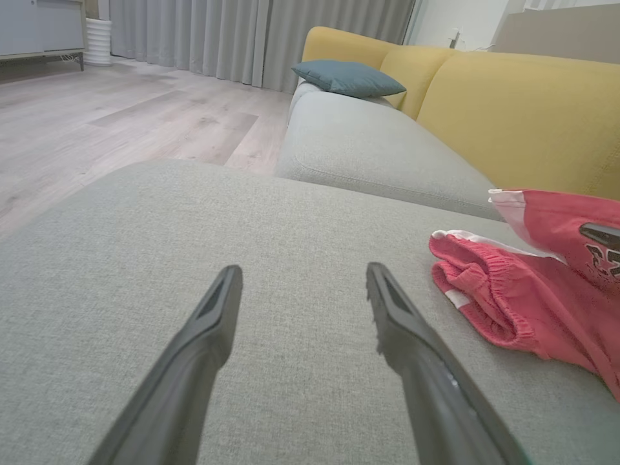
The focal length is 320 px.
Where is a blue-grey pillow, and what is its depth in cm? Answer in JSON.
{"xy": [349, 78], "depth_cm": 161.0}
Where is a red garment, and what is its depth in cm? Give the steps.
Pixel: (584, 307)
Opposite edges: (535, 353), (596, 198)
Span in pixels = √((596 − 535)² + (353 − 198)²) = 167 px
True span ≈ 12.1 cm
Distance from the camera = focal length × true span / span in pixels = 320 × 12.1 / 167 = 23.2 cm
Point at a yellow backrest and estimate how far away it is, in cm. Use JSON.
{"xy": [590, 128], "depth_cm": 62.0}
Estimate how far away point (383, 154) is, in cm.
74.5
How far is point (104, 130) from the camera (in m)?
1.504
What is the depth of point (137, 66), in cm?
307.9
